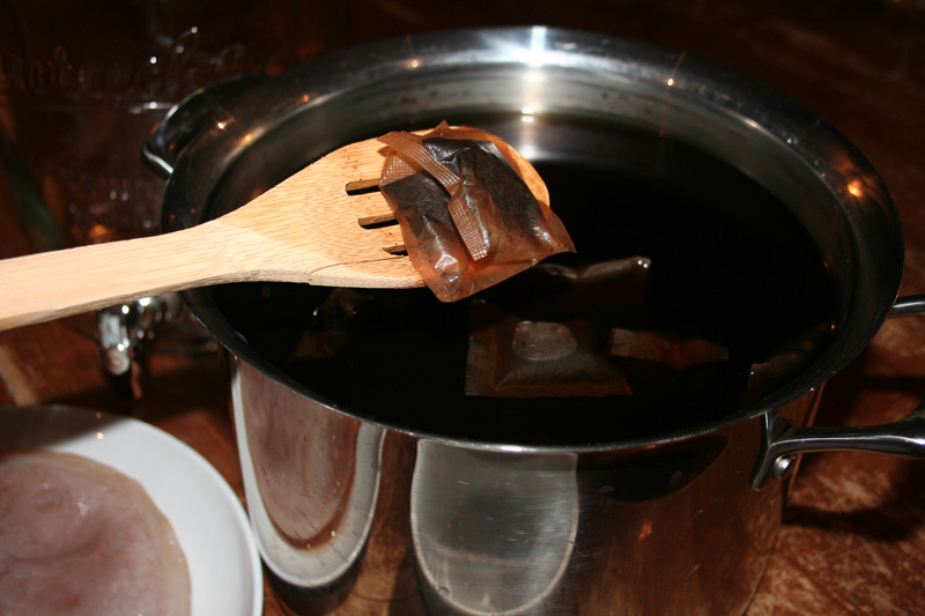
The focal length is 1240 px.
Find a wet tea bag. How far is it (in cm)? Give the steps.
Pixel: (465, 210)
Opposite edges: (386, 134), (525, 268)
Span in pixels = √((525 − 386)² + (268 − 134)²) = 193 px
Physical span ≈ 6.8 cm
Depth = focal length × physical span ÷ span in pixels = 1240 × 6.8 ÷ 193 = 43.7 cm
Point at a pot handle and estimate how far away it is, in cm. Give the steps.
Pixel: (191, 120)
Opposite edges: (146, 161), (261, 73)
Span in pixels = √((261 − 146)² + (161 − 73)²) = 145 px
Physical span ≈ 5.5 cm
Depth = focal length × physical span ÷ span in pixels = 1240 × 5.5 ÷ 145 = 47.0 cm
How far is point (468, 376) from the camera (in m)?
0.44
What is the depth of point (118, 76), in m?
0.52
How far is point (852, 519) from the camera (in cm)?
48.9
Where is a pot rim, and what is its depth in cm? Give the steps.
Pixel: (578, 54)
Opposite edges: (197, 135), (896, 222)
Span in pixels = √((896 − 197)² + (222 − 135)²) = 704 px
Physical span ≈ 27.9 cm
Depth = focal length × physical span ÷ span in pixels = 1240 × 27.9 ÷ 704 = 49.1 cm
